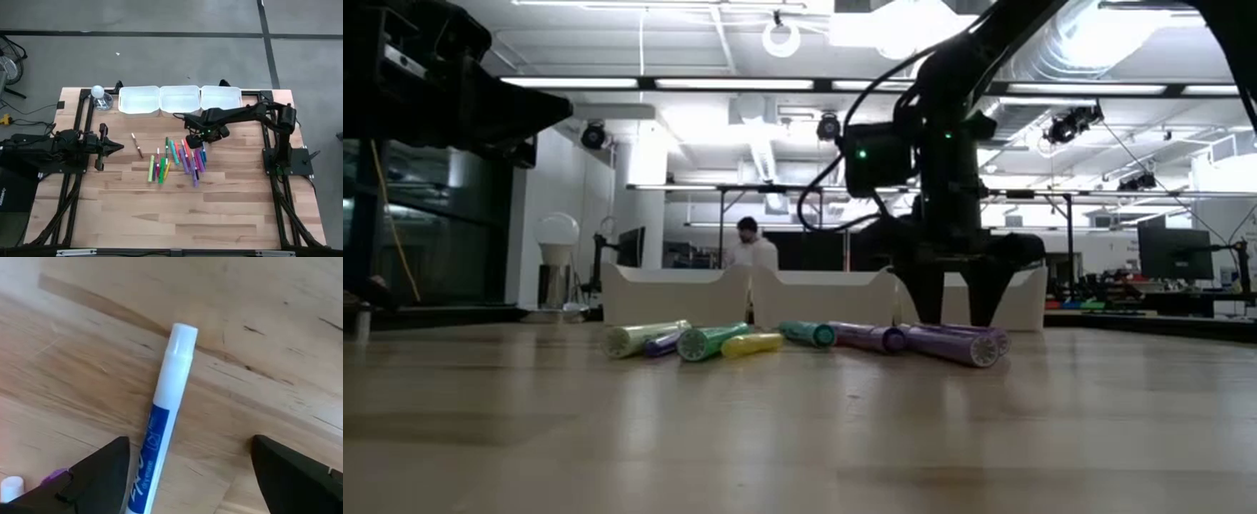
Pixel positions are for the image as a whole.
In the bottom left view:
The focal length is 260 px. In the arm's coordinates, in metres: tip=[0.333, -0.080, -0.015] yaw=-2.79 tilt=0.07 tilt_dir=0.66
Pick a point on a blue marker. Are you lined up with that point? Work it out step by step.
Blue marker: at (153, 438)
Going straight down, the gripper lands at: (193, 447)
Gap right in the picture ≈ -0.015 m
Gap up in the picture ≈ 0.012 m
Picture right, in the arm's axes = (cos(yaw), sin(yaw)) = (cos(-2.79), sin(-2.79)) = (-0.939, -0.344)
Picture up, in the arm's axes = (-sin(yaw), cos(yaw)) = (0.344, -0.939)
Move = gap right · picture right + gap up · picture up = -0.015 · (-0.939, -0.344) + 0.012 · (0.344, -0.939) = (0.018, -0.006) m
Goal = tip + move = (0.333, -0.080) + (0.018, -0.006) = (0.351, -0.086) m
Length of the move = √(0.018² + (-0.006)²) = 0.019 m
Lined up (within 0.02 m)? 0.019 < 0.02, so yes
